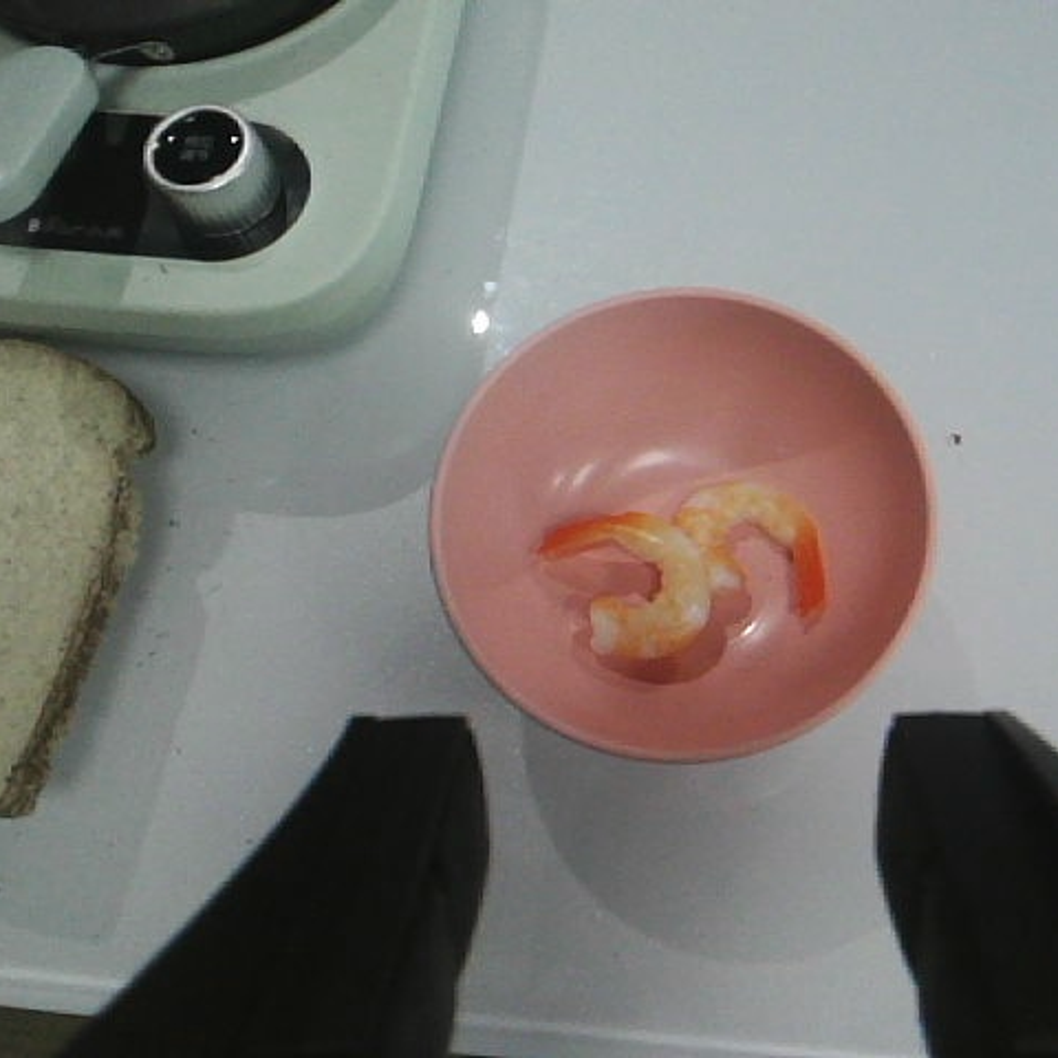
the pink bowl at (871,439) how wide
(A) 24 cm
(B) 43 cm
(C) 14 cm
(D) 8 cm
C
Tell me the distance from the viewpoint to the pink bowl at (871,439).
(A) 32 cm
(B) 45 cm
A
